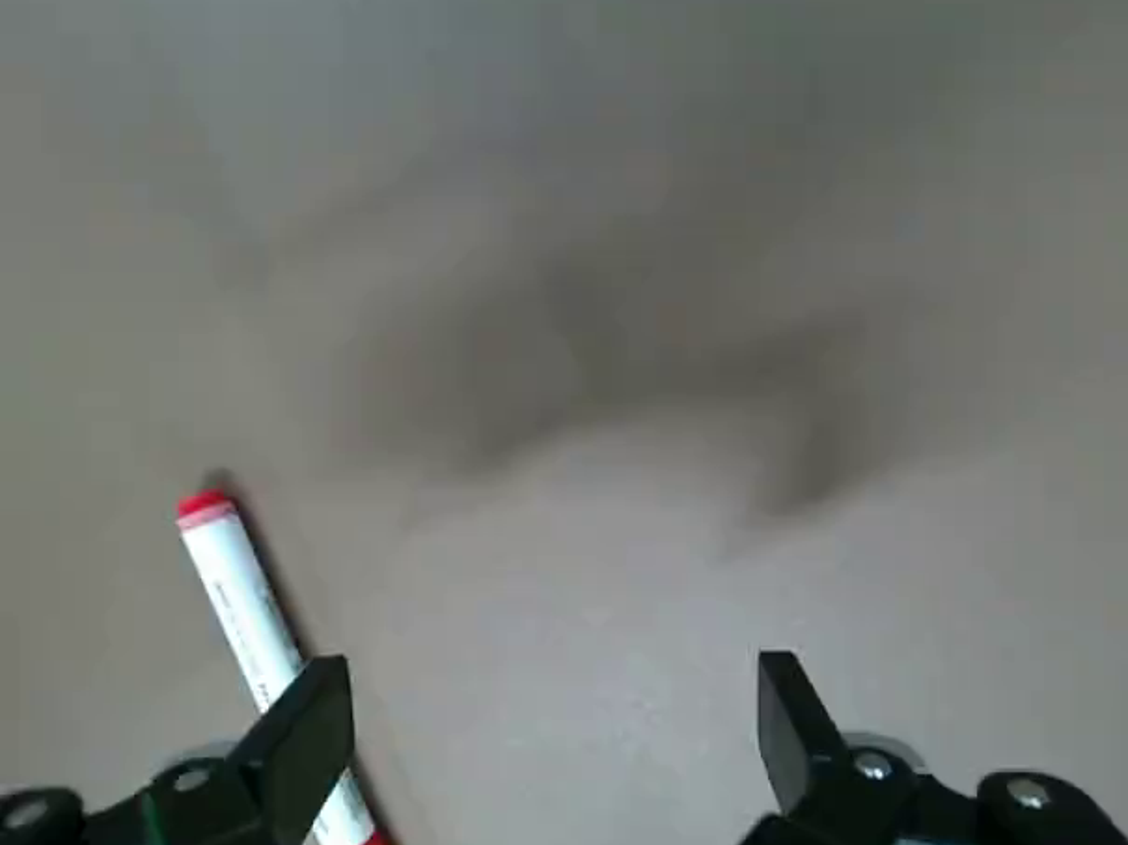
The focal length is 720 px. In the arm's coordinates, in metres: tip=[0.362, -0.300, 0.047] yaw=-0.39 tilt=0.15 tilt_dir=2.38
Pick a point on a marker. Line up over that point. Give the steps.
Marker: pixel (213, 532)
Spot straight below the gripper: (591, 611)
Offset right in the image ≈ -0.108 m
Offset up in the image ≈ 0.021 m
Image right, in the arm's axes = (cos(yaw), sin(yaw)) = (cos(-0.39), sin(-0.39)) = (0.925, -0.380)
Image up, in the arm's axes = (-sin(yaw), cos(yaw)) = (0.380, 0.925)
Move = offset right · image right + offset up · image up = -0.108 · (0.925, -0.380) + 0.021 · (0.380, 0.925) = (-0.092, 0.060) m
Goal = tip + move = (0.362, -0.300) + (-0.092, 0.060) = (0.270, -0.240) m
Distance to move = √((-0.092)² + 0.060²) = 0.110 m
Lined up before moving (within 0.02 m)? 0.110 ≥ 0.02, so no
